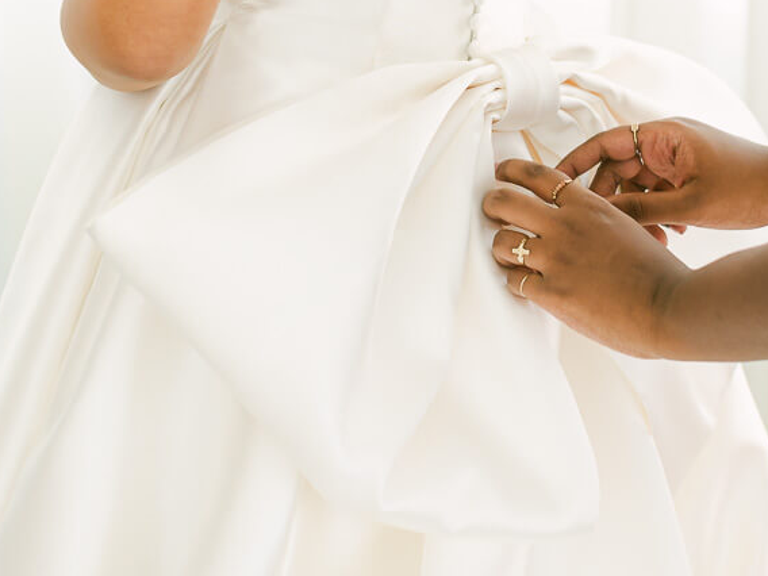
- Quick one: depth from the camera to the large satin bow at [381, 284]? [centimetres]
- Along the camera's viewing axis, the large satin bow at [381, 284] is 130.4 cm out.
